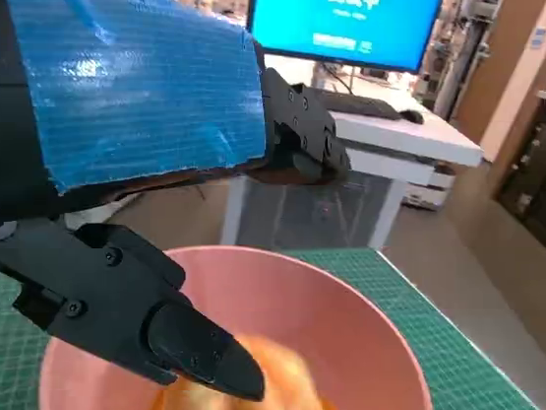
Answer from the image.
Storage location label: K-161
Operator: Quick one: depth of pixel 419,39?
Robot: 1.214 metres
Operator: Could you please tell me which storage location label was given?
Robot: K-161
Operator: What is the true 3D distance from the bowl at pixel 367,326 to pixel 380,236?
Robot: 1.242 metres
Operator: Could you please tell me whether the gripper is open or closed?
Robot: It is open.
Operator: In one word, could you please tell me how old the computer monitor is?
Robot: Unknown.
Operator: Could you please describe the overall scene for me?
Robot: A black robotic gripper partly wrapped in blue tape is positioned over a pink bowl with something orange and blurry inside, resting on a green gridded mat. In the background, a desk holds a monitor with a bright blue screen, a keyboard and a mouse. The setting looks like a lab or workshop.
